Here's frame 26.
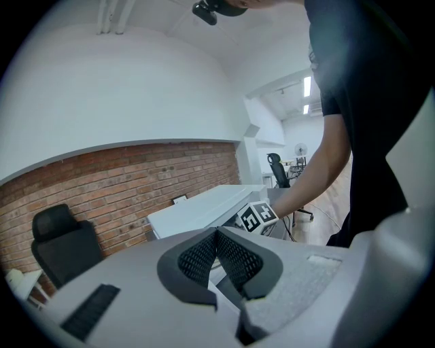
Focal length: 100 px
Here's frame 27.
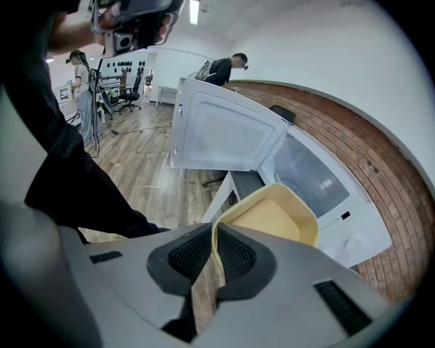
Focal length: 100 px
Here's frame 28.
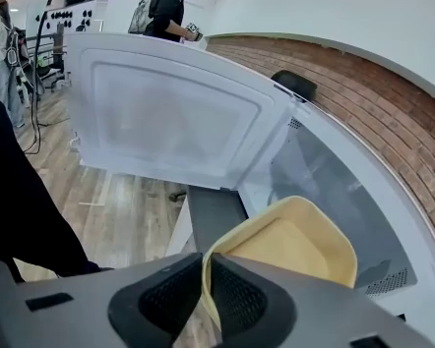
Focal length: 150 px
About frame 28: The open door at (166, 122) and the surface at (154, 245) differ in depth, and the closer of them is the open door at (166, 122).
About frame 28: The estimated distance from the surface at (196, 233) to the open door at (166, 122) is 8.0 in.
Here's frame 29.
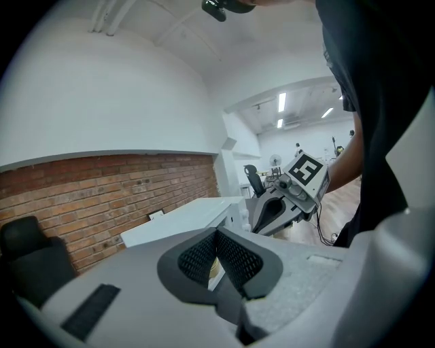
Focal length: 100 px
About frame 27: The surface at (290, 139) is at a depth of 13.9 in.
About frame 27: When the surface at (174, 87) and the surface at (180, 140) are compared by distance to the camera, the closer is the surface at (180, 140).
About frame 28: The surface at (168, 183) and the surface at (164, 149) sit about 39.6 in from each other.
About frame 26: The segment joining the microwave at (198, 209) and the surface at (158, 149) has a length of 27.8 in.
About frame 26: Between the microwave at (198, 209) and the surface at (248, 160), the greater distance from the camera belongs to the surface at (248, 160).
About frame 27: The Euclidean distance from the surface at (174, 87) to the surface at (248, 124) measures 159.4 in.
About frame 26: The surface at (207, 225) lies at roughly 9.6 in from the camera.
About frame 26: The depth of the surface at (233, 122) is 55.7 in.
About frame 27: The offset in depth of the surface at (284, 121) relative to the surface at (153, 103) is -109.5 in.
